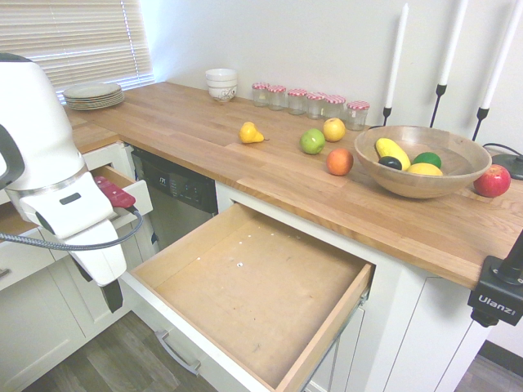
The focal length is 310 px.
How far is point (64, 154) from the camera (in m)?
0.360
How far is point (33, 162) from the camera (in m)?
0.335
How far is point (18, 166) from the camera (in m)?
0.314
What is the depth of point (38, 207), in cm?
34.9
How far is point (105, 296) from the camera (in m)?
0.445
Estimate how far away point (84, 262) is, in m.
0.358
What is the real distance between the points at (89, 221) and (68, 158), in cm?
7.9
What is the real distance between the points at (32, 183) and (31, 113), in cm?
7.6
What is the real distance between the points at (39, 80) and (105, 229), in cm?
17.2
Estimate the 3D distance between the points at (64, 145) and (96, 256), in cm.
13.2
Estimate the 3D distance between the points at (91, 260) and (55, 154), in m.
0.126
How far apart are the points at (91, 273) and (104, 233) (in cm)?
4.8
